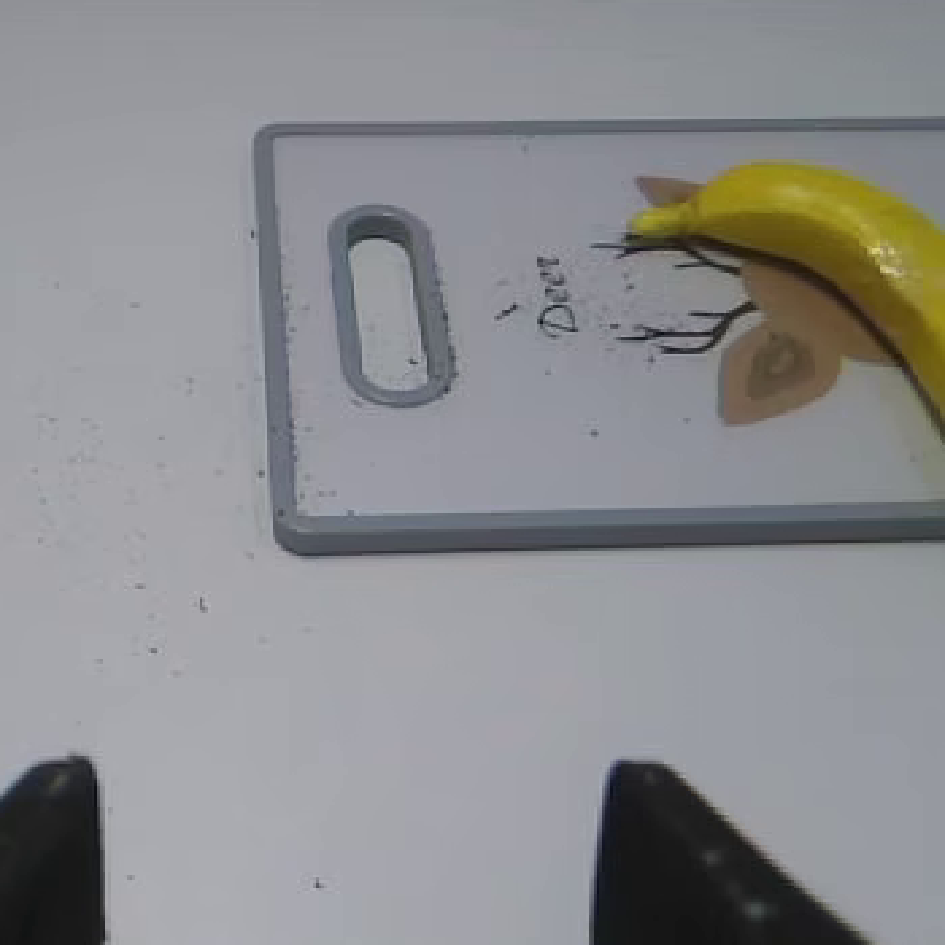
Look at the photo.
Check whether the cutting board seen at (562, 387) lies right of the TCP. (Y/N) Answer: Y.
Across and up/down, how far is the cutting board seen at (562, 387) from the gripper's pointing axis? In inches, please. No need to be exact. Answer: Right 3 inches, down 2 inches.
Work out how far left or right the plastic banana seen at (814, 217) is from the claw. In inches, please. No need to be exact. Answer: Right 7 inches.
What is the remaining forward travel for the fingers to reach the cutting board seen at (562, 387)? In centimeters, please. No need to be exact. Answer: 36 centimeters.
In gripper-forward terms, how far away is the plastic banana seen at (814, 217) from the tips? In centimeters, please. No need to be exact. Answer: 40 centimeters.
